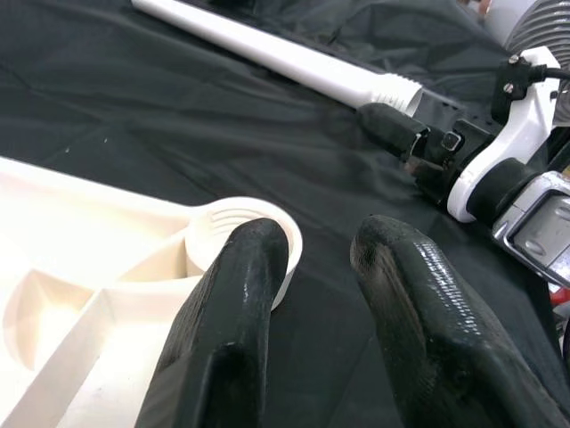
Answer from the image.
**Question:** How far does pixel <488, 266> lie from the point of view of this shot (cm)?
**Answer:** Somewhere near 23.4 centimeters.

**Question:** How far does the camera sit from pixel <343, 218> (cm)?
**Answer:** Around 23.5 centimeters.

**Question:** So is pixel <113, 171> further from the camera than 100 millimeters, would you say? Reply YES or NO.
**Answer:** YES.

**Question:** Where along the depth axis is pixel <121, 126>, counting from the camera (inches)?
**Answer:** The depth is 10.4 inches.

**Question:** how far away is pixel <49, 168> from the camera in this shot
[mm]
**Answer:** 212 millimeters from the camera.

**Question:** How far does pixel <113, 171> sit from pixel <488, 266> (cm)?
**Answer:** Roughly 24.5 centimeters.

